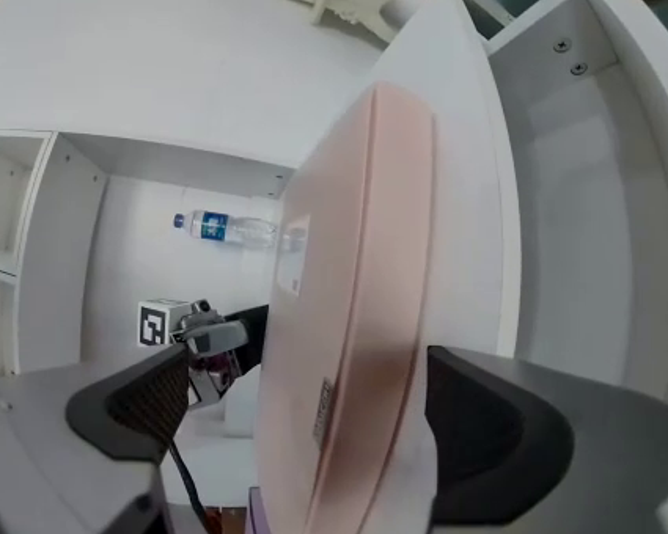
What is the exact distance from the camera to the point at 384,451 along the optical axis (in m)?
0.120

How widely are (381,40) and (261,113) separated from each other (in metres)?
0.709

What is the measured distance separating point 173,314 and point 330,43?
1024 millimetres

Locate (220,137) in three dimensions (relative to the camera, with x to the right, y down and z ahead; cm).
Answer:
(-31.3, -36.0, 55.5)

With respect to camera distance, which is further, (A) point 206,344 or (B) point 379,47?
(B) point 379,47

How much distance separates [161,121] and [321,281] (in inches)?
28.59

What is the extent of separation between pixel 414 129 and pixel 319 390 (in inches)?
5.19

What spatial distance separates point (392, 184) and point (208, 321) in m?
0.309

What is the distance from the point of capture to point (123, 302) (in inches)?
19.53

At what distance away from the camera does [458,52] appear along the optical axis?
9.5 centimetres

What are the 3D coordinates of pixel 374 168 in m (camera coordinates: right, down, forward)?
(0.020, -0.045, 0.105)

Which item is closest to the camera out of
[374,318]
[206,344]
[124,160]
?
[374,318]

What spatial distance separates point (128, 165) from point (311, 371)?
0.618 m

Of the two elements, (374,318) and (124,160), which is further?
(124,160)

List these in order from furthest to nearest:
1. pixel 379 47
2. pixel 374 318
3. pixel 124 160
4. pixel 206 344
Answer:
pixel 379 47 → pixel 124 160 → pixel 206 344 → pixel 374 318

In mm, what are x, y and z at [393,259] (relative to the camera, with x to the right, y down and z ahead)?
(26, -3, 103)

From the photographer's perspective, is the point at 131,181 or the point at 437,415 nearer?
the point at 437,415

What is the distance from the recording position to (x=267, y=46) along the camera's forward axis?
0.584m

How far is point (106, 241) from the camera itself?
1.534 feet

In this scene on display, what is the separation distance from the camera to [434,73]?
0.370ft

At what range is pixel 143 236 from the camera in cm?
51.2

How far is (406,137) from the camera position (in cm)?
10.4

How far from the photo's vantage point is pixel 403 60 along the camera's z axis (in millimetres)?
142
